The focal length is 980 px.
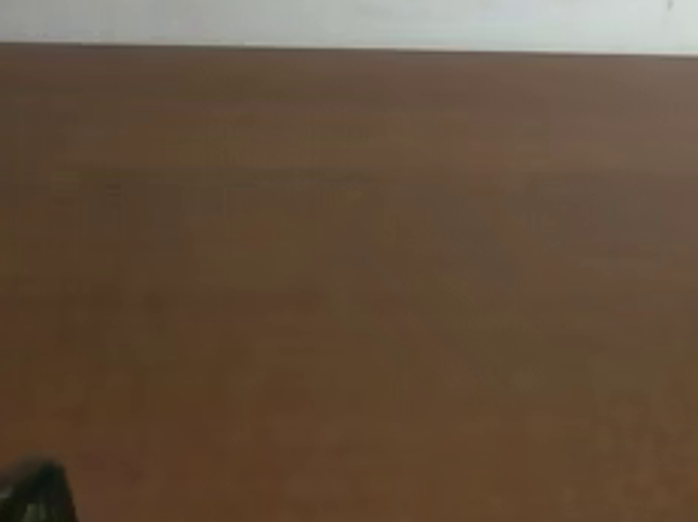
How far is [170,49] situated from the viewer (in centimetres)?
63.5

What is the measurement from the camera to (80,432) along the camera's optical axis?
1.189ft

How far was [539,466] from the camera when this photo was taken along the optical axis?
330 mm

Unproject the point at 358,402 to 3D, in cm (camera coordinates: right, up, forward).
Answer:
(0.5, -5.0, 36.3)

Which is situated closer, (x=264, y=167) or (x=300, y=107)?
(x=264, y=167)

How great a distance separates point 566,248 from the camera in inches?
17.06

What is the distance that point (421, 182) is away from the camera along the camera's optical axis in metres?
0.49

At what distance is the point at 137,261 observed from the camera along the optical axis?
17.50 inches

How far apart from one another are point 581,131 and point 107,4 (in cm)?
30.5

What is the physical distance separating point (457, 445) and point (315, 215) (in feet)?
0.52

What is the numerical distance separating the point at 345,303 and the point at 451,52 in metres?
0.26

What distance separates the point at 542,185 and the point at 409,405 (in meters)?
0.17

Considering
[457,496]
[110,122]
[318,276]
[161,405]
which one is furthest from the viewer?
[110,122]

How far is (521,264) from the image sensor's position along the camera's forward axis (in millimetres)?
424

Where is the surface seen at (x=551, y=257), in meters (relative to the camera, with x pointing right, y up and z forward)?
(0.089, 0.001, 0.427)

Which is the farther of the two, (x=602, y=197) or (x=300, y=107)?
(x=300, y=107)

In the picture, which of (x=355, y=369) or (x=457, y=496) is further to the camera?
(x=355, y=369)

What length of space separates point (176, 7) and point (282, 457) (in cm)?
36.9

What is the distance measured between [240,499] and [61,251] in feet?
0.56

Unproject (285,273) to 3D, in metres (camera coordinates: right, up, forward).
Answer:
(-0.025, -0.004, 0.432)

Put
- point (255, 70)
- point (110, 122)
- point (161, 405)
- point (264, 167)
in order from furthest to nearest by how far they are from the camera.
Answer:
point (255, 70)
point (110, 122)
point (264, 167)
point (161, 405)

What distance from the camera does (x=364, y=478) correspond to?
13.11 inches

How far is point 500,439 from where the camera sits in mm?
341
